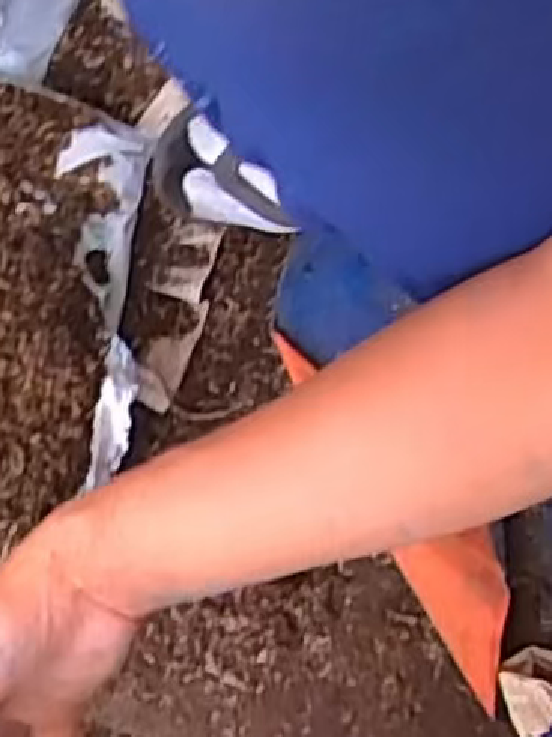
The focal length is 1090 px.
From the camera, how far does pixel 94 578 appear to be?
0.454m

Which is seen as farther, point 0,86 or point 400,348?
point 0,86

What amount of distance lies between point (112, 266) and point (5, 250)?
0.287 feet

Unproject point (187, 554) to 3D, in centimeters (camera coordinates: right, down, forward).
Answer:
(-3.6, 7.5, 45.5)

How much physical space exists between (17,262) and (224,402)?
18.2cm

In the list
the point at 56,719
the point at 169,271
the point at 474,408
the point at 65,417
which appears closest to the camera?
the point at 474,408

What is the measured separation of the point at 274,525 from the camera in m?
0.450

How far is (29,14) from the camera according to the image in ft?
2.644

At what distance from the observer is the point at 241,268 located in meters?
0.812

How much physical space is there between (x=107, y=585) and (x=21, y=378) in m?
0.270

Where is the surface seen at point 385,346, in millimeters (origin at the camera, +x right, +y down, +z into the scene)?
(45, -9, 444)

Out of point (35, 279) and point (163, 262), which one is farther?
point (163, 262)

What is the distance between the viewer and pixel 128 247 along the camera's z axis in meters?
0.783

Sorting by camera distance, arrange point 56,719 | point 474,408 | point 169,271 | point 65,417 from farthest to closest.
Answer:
point 169,271 > point 65,417 > point 56,719 > point 474,408

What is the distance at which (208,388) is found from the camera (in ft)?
2.621

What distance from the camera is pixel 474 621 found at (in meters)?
0.735

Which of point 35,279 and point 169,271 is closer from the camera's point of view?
point 35,279

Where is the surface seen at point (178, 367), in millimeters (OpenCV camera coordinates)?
(-71, -2, 800)

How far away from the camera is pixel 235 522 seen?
452mm

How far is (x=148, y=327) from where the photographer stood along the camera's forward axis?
0.781 metres

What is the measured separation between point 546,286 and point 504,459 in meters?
0.071

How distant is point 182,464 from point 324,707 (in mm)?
369

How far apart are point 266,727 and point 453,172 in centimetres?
48.0
